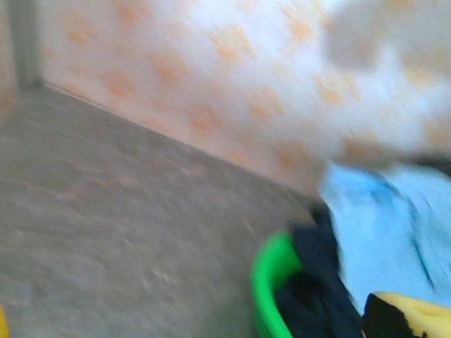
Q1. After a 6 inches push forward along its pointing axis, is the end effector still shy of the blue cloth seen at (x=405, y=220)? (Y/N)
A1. Y.

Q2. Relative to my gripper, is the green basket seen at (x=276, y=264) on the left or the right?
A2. right

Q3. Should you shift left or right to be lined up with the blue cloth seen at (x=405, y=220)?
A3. right

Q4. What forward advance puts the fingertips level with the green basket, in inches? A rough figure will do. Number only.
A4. 9

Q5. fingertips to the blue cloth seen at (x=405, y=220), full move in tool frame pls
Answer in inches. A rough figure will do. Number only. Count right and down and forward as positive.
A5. 9, 5, 10

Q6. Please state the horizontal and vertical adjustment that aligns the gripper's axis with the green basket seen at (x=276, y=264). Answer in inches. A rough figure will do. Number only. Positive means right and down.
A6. 4, 6

